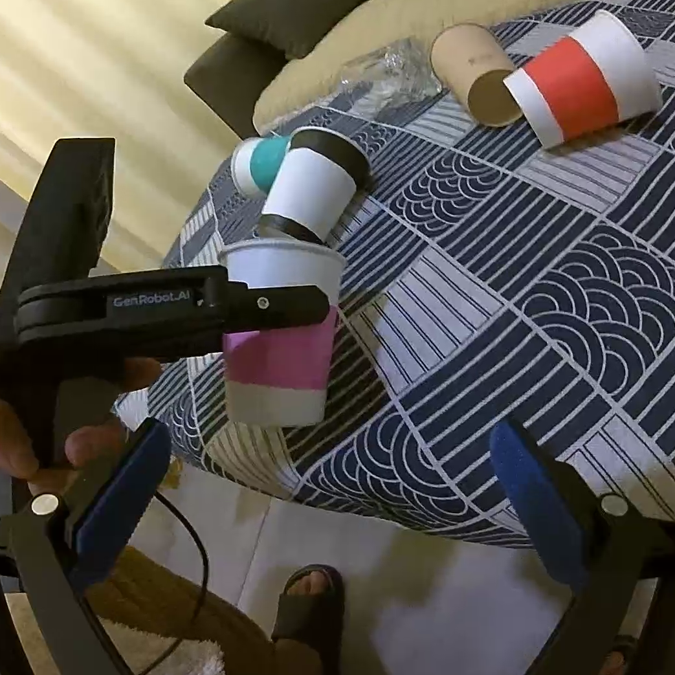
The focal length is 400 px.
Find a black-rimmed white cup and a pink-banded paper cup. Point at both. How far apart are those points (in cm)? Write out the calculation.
Black-rimmed white cup: pixel (323, 171), depth ~ 29.4 cm
Pink-banded paper cup: pixel (592, 80), depth ~ 16.0 cm
Gap in the image plane ~ 15.7 cm
Depth gap = 29.4 - 16.0 = 13.4 cm
Distance = sqrt(gap in the image plane**2 + depth gap**2) = sqrt(15.7**2 + 13.4**2) = 20.6 cm
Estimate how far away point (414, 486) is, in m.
0.169
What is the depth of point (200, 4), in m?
1.152
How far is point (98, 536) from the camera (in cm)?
6.6
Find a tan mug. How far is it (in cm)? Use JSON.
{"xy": [470, 63], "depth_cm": 23.7}
